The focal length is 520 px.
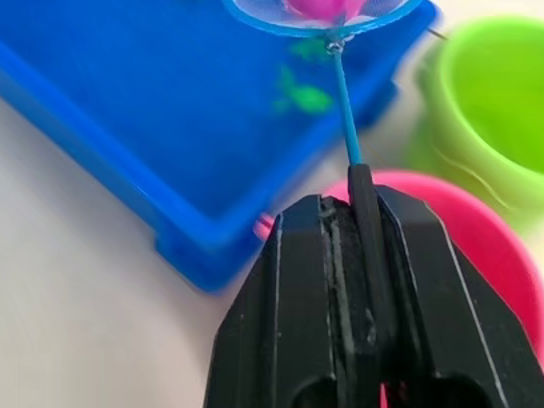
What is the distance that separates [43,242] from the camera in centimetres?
28.9

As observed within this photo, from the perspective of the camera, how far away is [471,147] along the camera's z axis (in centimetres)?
23.2

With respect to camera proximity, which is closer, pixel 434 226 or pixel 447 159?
pixel 434 226

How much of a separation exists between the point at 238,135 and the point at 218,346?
24.9 centimetres

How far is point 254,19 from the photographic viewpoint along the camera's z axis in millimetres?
189

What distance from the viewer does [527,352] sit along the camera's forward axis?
59 millimetres

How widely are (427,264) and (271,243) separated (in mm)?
21

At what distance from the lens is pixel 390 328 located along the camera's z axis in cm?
6.4

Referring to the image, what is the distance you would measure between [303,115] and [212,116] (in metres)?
0.054

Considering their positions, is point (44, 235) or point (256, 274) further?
point (44, 235)

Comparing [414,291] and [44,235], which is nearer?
[414,291]

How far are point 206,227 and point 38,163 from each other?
135mm

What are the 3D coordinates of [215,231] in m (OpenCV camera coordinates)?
(-0.023, 0.011, 0.224)

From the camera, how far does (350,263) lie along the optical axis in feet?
0.234

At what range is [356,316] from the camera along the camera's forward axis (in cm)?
6.5

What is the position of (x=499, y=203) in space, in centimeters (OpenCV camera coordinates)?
(11.1, 0.0, 24.7)

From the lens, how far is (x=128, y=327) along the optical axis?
0.276 m

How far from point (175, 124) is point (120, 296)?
0.100 metres

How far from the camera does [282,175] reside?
0.240 metres

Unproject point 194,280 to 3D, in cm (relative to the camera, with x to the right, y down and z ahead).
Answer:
(-4.0, 3.9, 27.9)

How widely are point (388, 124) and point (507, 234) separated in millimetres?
122
